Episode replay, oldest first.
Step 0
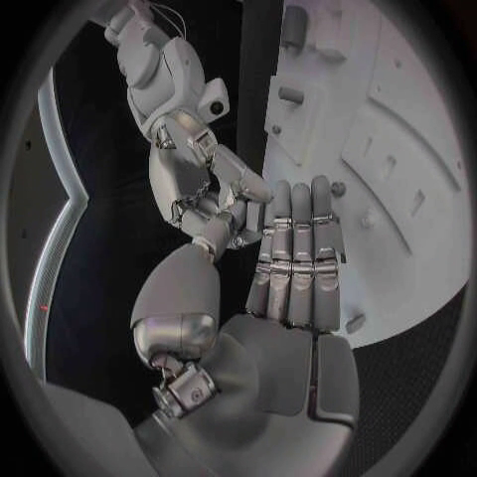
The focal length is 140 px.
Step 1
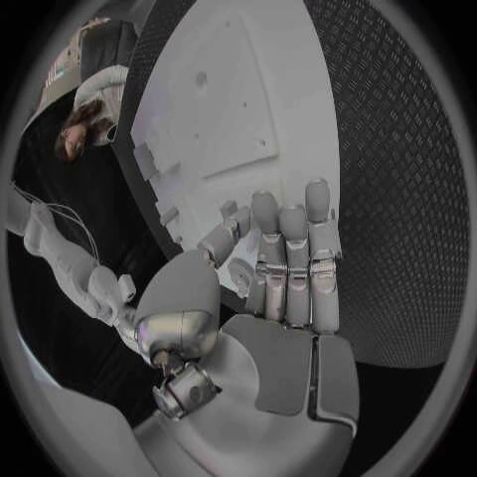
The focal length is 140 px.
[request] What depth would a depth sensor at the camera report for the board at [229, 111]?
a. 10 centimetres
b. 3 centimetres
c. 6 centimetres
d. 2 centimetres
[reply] a
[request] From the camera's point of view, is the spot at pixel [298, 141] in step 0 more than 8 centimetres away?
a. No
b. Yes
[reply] b
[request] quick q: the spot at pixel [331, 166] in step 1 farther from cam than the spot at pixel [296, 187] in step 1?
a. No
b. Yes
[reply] a
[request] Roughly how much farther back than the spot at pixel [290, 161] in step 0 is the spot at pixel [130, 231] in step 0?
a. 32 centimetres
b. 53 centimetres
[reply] b
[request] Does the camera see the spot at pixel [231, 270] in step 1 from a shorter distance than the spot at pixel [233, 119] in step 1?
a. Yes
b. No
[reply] b
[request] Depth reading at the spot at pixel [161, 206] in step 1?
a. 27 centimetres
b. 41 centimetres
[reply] a
